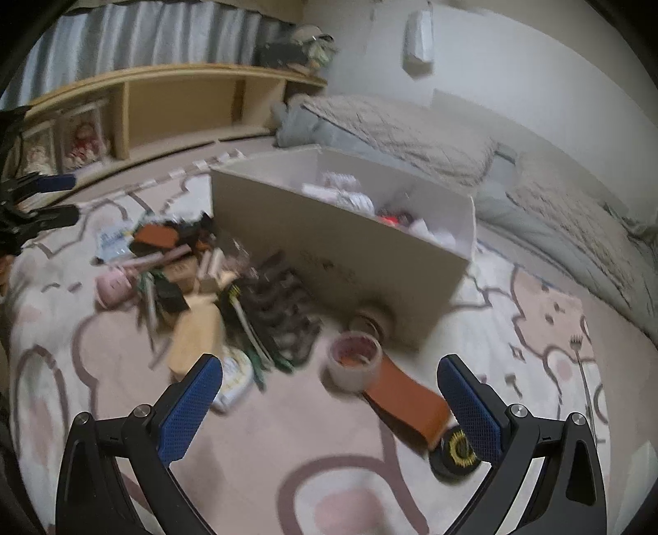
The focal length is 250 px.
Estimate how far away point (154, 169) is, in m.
0.511
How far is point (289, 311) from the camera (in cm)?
21.2
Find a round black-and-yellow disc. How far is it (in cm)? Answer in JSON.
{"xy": [453, 459], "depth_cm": 14.1}
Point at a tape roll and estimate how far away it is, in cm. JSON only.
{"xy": [355, 353], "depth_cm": 21.5}
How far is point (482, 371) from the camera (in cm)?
22.9
